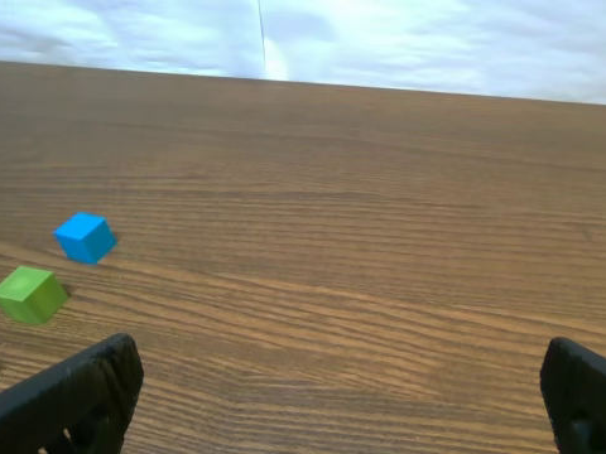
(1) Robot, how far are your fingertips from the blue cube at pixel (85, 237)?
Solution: 10.9 inches
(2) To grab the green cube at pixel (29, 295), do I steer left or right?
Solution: left
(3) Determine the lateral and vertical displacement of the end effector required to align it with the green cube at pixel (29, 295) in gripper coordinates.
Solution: 7.8 inches left and 3.4 inches down
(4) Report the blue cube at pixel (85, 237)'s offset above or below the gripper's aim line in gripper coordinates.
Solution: 2.9 inches down
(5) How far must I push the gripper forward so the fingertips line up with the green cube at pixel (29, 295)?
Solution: 5.2 inches
